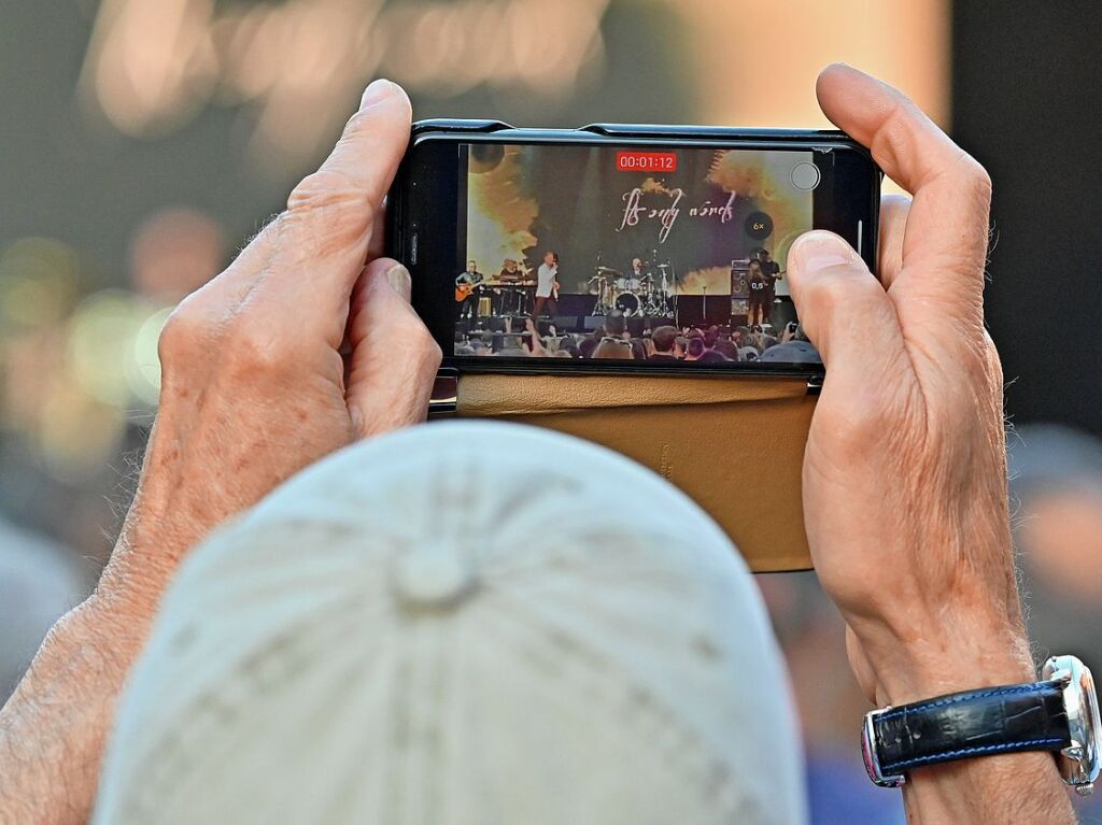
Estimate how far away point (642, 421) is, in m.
1.475
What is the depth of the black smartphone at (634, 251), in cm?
147.2
